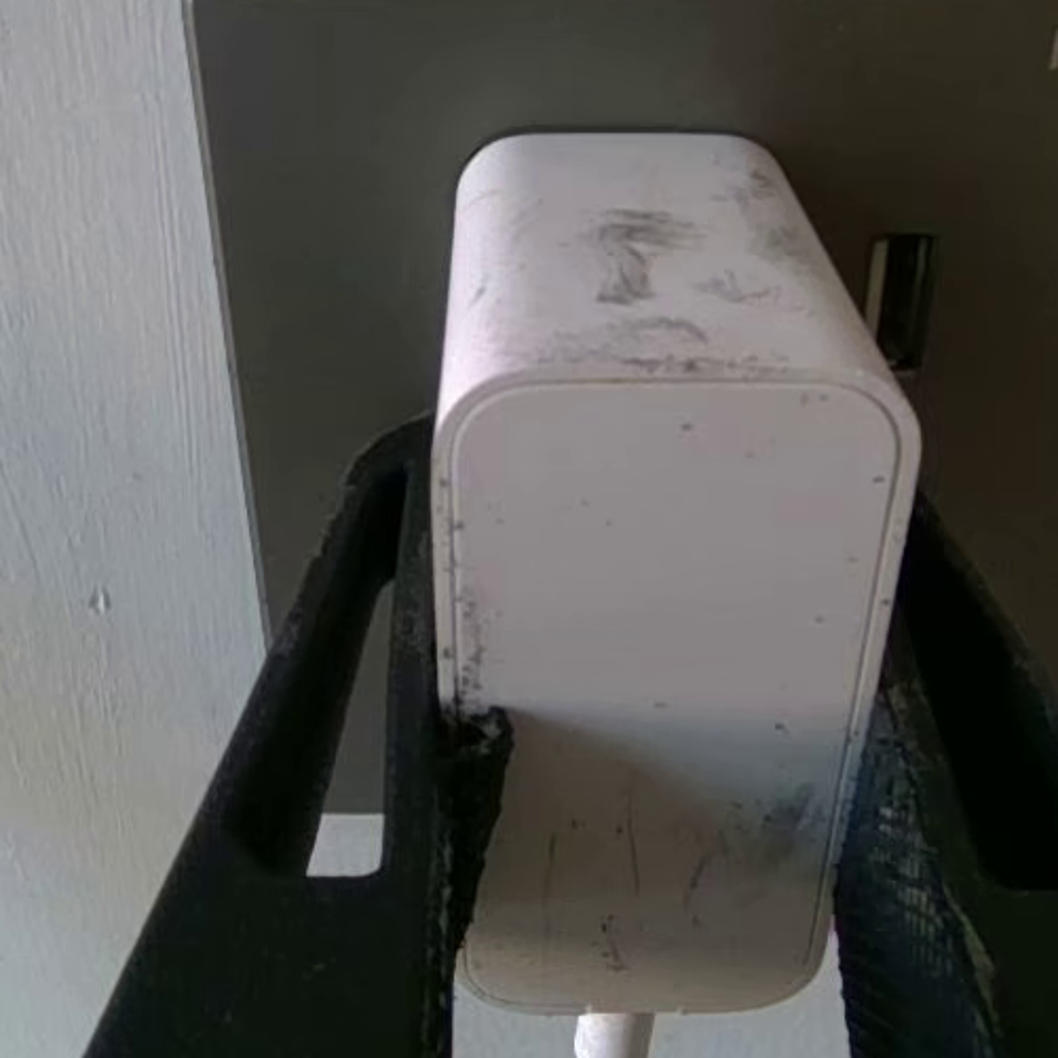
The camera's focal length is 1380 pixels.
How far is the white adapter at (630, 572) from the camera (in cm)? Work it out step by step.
Real span: about 3.0 cm
Edge pixels: (436, 572), (894, 572)
Apparent span = 894 - 436 = 458 px
Depth = focal length * real span / apparent span = 1380 * 3.0 / 458 = 9.0 cm
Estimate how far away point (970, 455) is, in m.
0.137
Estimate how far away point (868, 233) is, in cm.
12.6
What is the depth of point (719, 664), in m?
0.096
